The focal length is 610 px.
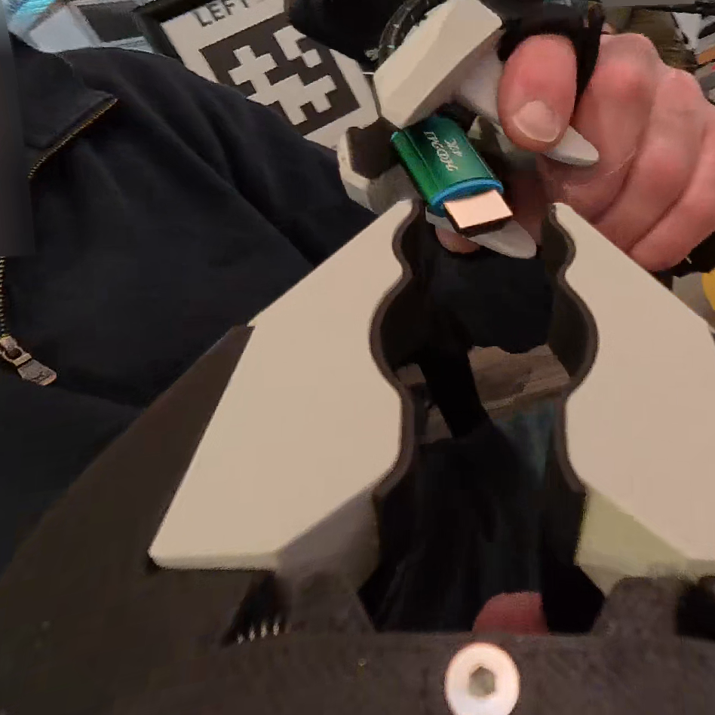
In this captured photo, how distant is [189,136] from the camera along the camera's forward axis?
0.43 metres

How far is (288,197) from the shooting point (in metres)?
0.46

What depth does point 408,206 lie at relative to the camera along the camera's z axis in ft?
0.41

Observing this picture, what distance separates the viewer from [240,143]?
447 millimetres

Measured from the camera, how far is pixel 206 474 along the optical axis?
0.259ft

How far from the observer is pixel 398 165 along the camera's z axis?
0.15 meters

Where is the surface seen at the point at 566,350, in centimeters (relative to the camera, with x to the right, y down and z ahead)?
(3.7, -0.2, 10.2)

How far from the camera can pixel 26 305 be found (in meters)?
0.35

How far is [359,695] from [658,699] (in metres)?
0.02

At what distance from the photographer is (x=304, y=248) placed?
18.17 inches

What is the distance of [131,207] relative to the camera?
39.8cm

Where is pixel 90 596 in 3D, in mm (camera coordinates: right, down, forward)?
(-25, 22, 70)

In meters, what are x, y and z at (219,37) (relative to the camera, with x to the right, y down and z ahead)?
(-0.172, -0.416, 0.773)
